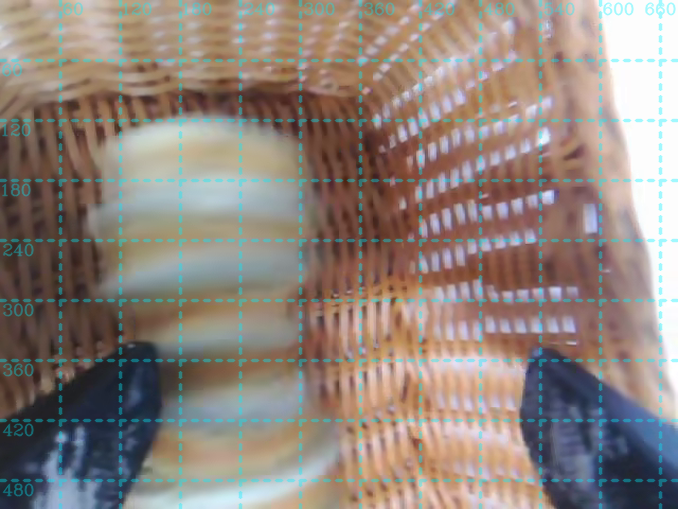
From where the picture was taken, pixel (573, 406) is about 10.0 cm away.
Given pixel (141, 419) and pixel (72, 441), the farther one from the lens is pixel (141, 419).
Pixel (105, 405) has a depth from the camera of 9.5 cm.
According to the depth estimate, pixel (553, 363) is 11.0 cm from the camera.
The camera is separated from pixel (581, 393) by 9.8 cm.
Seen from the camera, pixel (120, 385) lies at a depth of 10.0 cm.
